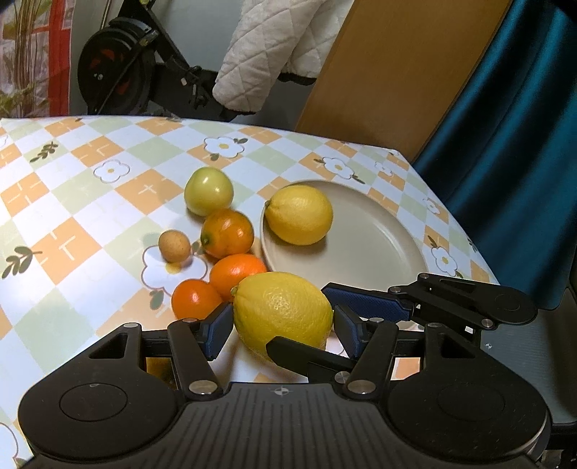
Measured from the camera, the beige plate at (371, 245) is thirty centimetres away.
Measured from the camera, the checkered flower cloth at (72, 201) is twenty-one centimetres away.
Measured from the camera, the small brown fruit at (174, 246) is twenty centimetres away.
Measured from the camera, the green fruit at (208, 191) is twenty-three centimetres away.
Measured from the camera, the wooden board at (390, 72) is forty-seven centimetres away.
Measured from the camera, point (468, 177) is forty-nine centimetres away.
